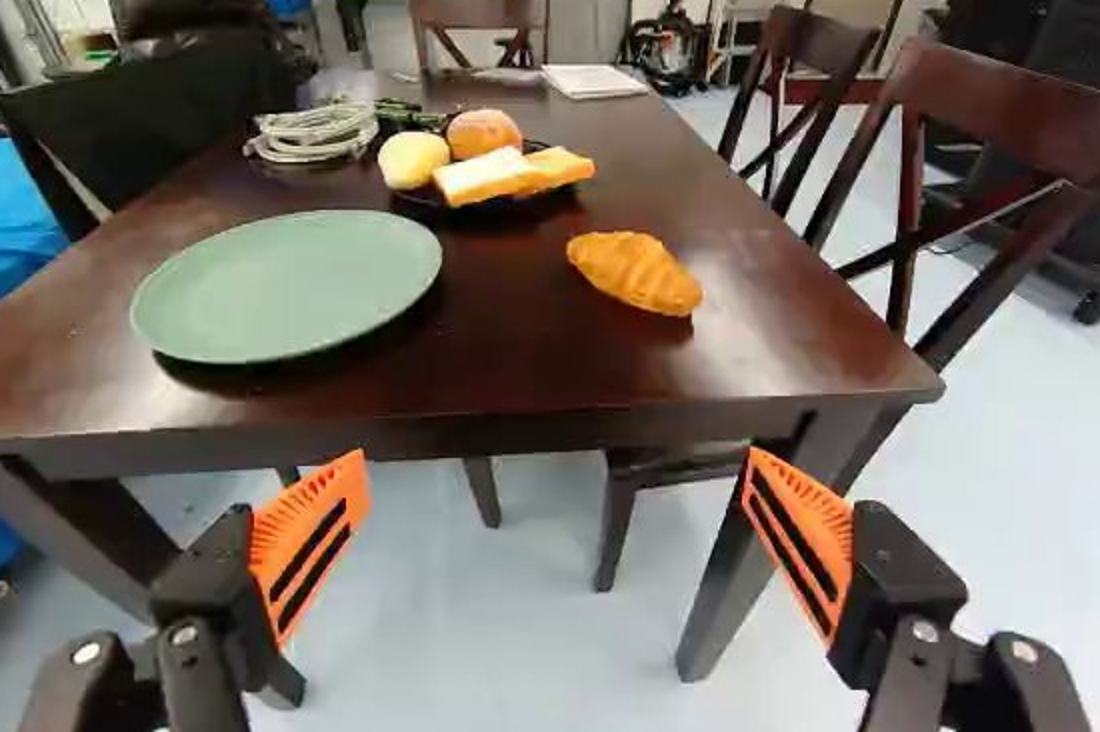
the depth at the dark tabletop at [495, 349]?
(A) 37.5cm
(B) 25.9cm
(A)
the depth at the dark dish at [529, 203]?
(A) 58.3cm
(B) 82.8cm
(A)
the depth at the wooden chair at [1027, 117]?
(A) 90.0cm
(B) 51.6cm
(B)
the depth at the croissant at [637, 271]?
(A) 40.4cm
(B) 21.1cm
(A)
How much is the width of the croissant at [637, 271]?
(A) 9.4cm
(B) 4.4cm
(C) 13.8cm
(D) 6.5cm
(D)
How long is the croissant at [637, 271] in actual size?
(A) 21.9cm
(B) 36.3cm
(C) 60.1cm
(D) 13.2cm
(D)
